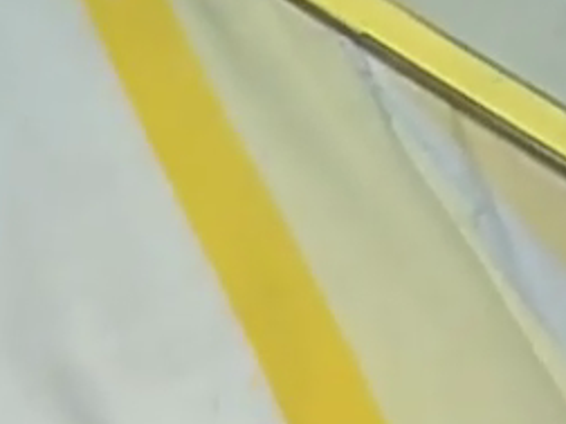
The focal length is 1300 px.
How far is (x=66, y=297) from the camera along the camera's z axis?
0.872 ft

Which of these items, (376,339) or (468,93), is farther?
(468,93)

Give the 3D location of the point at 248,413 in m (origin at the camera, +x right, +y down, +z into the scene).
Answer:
(-0.007, 0.038, 0.248)

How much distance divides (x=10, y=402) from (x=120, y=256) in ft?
0.121

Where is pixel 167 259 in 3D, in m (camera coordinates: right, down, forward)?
(-0.024, 0.010, 0.268)

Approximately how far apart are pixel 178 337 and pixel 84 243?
0.031 meters

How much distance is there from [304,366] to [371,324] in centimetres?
1.6

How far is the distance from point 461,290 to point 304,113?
55 millimetres

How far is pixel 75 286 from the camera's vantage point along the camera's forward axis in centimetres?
26.7

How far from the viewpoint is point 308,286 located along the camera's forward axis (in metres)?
0.261

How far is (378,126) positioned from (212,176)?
0.124 feet

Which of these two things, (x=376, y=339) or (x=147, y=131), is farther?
(x=147, y=131)

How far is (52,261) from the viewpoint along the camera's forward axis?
270 millimetres

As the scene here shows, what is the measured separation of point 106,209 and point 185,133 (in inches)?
0.95

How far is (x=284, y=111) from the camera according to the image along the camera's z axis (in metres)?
0.285

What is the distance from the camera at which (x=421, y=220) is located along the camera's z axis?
10.59 inches

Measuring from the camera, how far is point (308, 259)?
0.264 meters

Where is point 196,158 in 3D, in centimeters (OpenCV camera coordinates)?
(-1.9, -1.2, 28.0)

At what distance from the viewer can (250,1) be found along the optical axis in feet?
0.990

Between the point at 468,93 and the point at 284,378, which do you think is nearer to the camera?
the point at 284,378

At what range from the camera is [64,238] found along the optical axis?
10.74 inches
